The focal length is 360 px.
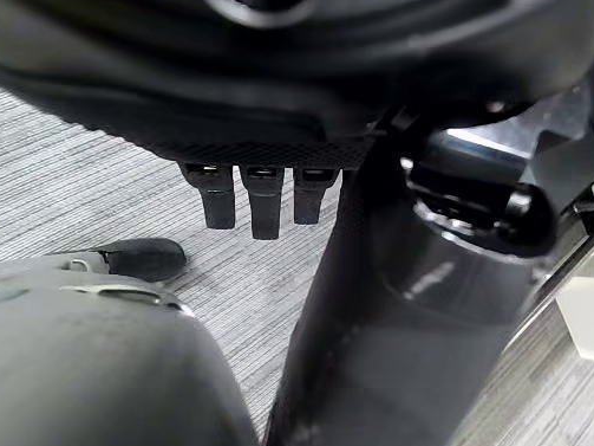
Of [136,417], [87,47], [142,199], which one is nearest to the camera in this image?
[87,47]

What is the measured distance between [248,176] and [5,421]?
0.343 feet

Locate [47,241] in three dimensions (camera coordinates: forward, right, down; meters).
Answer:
(0.553, -0.379, 0.029)

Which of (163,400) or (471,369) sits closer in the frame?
(471,369)

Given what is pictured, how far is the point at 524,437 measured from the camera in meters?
0.909

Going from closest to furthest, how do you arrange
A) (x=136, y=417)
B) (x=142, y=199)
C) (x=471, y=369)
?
(x=471, y=369)
(x=136, y=417)
(x=142, y=199)

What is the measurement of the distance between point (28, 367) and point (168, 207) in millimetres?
500

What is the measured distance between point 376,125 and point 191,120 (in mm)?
35

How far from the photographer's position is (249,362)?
0.656 metres

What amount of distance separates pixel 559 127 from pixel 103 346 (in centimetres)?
17.1

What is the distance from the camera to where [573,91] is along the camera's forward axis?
6.3 cm

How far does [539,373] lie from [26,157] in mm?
1219

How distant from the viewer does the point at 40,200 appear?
550 mm

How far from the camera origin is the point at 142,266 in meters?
0.554

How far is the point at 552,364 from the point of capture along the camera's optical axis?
0.948m

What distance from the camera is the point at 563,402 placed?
38.13 inches

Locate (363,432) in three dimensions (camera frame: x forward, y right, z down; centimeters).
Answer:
(9.3, 1.8, 5.6)

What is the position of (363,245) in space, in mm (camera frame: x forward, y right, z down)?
(76, 14, 5)

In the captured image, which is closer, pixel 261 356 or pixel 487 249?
pixel 487 249

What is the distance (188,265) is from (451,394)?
0.583 m

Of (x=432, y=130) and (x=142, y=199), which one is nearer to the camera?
(x=432, y=130)

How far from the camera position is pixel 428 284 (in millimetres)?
69

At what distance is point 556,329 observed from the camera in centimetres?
95.4
